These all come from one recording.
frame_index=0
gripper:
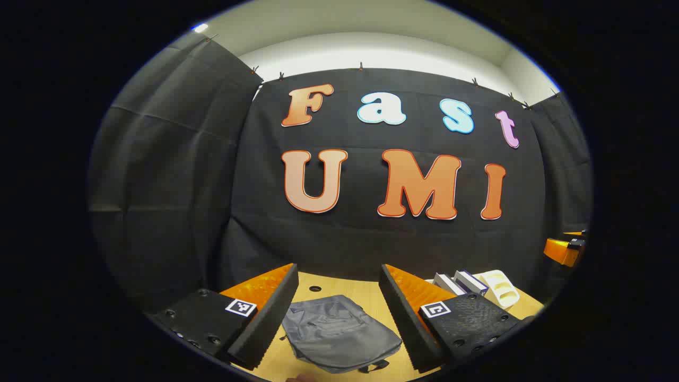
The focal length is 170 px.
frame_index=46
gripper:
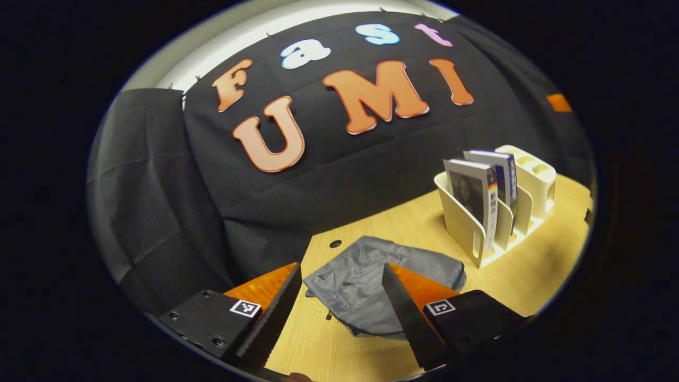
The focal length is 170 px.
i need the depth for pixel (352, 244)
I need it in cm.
57.4 centimeters.
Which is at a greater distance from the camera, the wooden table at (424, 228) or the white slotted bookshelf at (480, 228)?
The wooden table.
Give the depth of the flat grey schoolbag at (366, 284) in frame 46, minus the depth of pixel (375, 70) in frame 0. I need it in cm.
-34.8 centimeters.
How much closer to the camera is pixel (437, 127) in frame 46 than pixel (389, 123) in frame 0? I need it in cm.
10.9 centimeters.
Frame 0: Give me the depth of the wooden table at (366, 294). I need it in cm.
62.2 centimeters.
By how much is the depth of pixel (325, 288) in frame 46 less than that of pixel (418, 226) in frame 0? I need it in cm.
28.4 centimeters.
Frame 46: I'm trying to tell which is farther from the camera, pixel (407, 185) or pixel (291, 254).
Pixel (291, 254).
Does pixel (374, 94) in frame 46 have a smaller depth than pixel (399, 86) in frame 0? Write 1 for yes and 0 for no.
1
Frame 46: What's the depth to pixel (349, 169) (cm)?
67.9 centimeters.
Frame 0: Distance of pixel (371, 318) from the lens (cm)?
40.5 centimeters.
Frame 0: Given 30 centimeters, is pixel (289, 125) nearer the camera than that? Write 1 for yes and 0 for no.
0
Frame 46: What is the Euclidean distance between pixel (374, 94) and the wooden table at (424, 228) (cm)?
60.4 centimeters.
